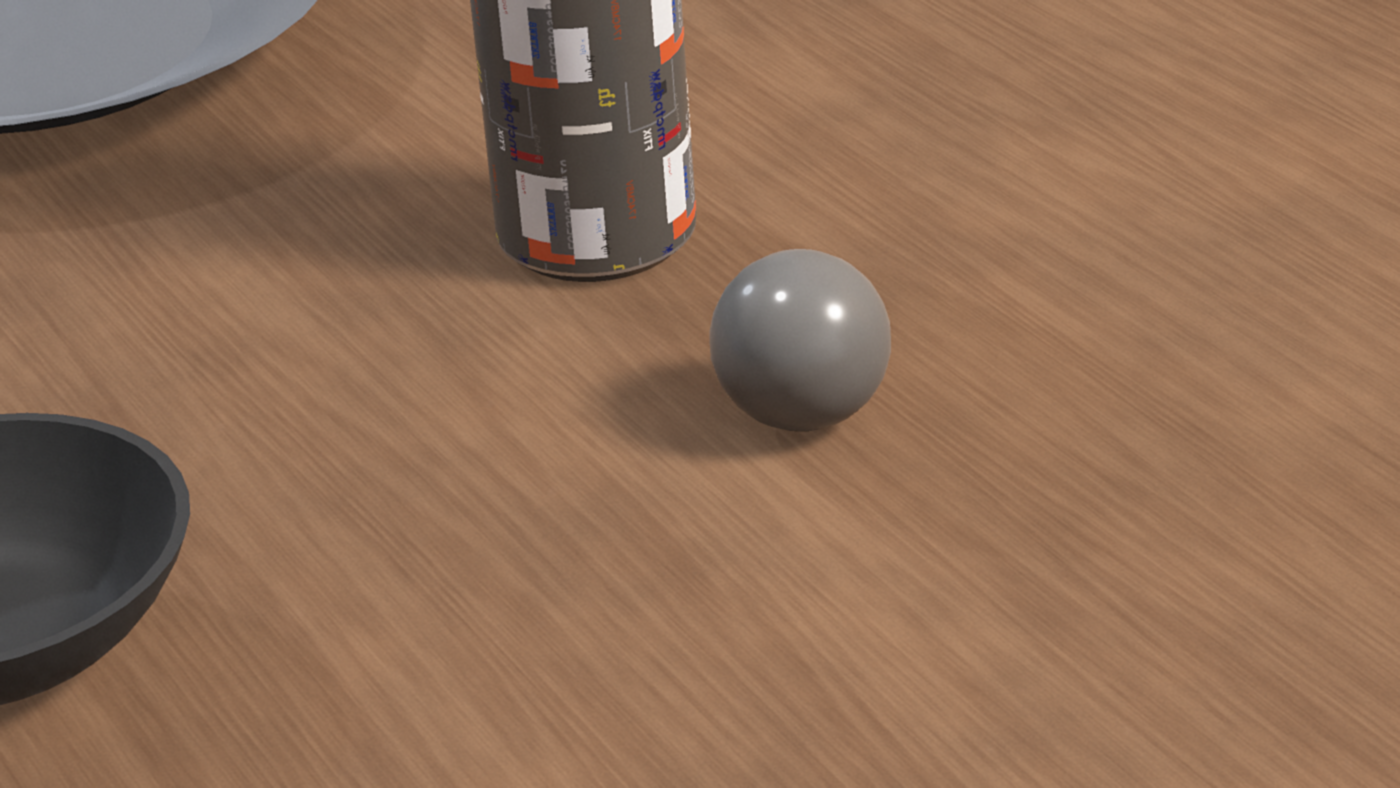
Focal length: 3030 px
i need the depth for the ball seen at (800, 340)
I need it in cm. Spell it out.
Sixty-nine centimetres
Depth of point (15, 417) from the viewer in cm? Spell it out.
Sixty-nine centimetres
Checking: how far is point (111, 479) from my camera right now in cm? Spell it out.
Sixty-eight centimetres
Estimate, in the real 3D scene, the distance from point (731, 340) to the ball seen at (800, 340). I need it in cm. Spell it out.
Two centimetres
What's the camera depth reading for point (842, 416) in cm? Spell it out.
Seventy centimetres
